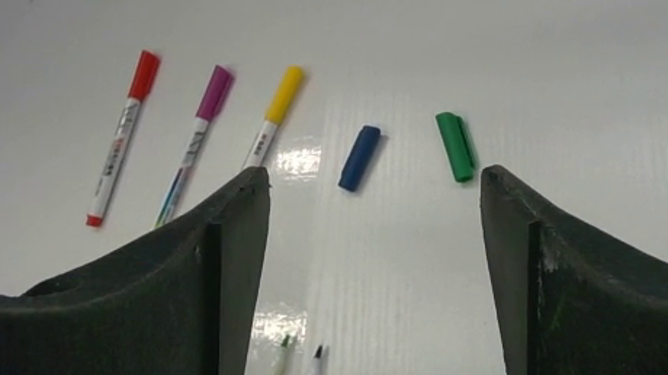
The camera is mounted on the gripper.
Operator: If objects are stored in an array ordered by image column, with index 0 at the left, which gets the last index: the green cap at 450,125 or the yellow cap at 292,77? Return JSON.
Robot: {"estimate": "the green cap"}
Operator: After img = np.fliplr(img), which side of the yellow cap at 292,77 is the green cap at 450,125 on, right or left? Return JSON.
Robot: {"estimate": "left"}
